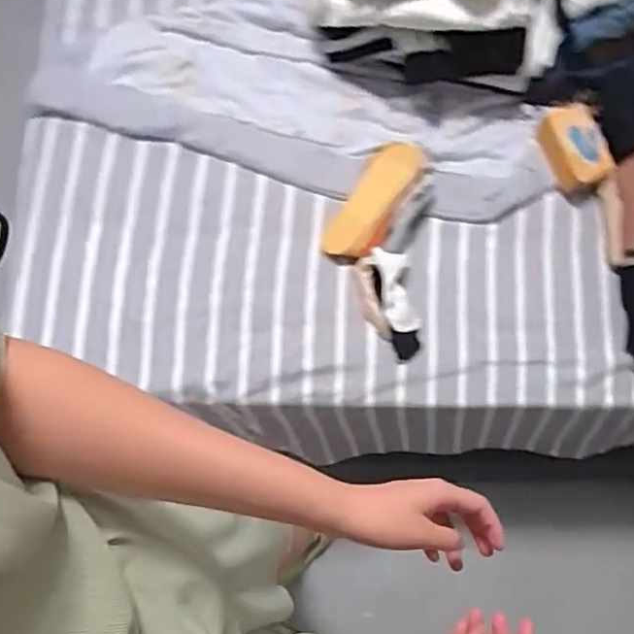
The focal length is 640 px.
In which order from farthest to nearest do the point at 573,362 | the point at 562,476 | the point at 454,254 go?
the point at 562,476 > the point at 454,254 > the point at 573,362

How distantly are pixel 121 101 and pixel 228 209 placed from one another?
0.239 metres

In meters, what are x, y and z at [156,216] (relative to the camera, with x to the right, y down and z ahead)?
(-0.221, -0.130, 1.083)

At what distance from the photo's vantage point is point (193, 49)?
1184 mm

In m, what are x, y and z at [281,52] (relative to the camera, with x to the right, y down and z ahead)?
(-0.037, -0.392, 1.169)

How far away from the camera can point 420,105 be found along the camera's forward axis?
1104 mm

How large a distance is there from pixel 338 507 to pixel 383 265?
0.579 m

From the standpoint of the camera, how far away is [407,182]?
39.94 inches

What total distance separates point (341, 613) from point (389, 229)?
728mm

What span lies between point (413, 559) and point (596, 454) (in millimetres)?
440

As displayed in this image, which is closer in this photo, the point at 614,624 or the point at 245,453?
the point at 245,453

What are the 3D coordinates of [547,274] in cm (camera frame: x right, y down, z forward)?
(35.3, -6.4, 97.1)

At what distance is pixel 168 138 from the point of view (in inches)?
44.66

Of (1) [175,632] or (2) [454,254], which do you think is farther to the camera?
(2) [454,254]

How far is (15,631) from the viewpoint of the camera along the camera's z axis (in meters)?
0.279

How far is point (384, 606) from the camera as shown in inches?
46.69

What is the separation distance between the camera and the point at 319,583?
1.224 meters

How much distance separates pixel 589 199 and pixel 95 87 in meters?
0.774

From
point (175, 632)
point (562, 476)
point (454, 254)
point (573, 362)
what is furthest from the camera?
point (562, 476)

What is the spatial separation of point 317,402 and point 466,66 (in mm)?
549

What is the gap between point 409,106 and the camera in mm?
1108

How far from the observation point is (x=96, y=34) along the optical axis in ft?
3.990
